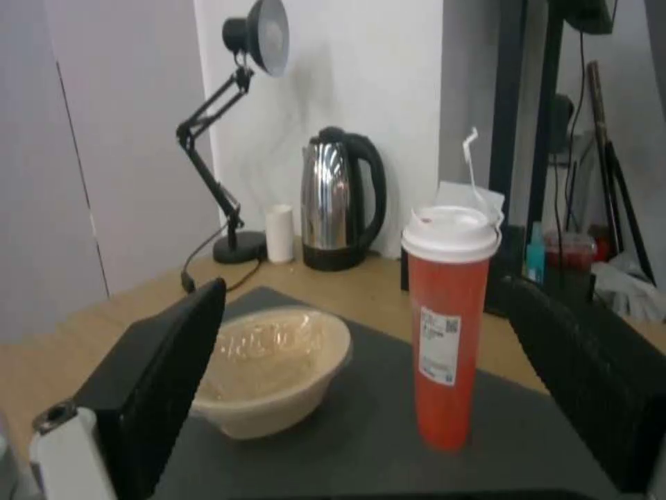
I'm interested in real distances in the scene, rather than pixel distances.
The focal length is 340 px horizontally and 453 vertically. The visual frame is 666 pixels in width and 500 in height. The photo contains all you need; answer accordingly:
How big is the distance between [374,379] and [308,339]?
4.03 inches

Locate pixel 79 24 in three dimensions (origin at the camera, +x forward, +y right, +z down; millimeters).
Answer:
(961, -740, -490)

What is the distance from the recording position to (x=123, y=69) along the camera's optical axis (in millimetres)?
1040

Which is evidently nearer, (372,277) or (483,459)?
(483,459)

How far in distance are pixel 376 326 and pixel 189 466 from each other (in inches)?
12.89

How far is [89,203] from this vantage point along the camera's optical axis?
1054mm

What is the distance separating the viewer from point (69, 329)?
63.0 centimetres

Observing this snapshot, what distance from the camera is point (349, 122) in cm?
83.6

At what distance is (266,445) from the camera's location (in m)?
0.385

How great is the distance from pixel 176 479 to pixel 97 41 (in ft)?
3.470

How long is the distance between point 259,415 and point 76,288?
3.440 ft

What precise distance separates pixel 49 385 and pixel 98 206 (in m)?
0.715

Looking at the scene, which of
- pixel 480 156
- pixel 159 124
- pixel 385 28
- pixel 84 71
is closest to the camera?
pixel 385 28

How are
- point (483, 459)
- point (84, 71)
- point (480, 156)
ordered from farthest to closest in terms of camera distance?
point (84, 71) > point (480, 156) > point (483, 459)

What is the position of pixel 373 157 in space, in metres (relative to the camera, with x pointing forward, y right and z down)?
(0.727, 0.084, -0.151)

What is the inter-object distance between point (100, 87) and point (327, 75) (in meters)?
0.718

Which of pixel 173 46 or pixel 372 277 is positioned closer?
pixel 372 277

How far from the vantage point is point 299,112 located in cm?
92.9

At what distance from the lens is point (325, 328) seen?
0.456 meters

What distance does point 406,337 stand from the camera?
55.0 cm

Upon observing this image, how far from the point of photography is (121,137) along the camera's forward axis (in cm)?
107.0

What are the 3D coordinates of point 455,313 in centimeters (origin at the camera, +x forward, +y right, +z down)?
(31.5, 11.3, 4.4)

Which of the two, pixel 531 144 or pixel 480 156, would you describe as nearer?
pixel 480 156
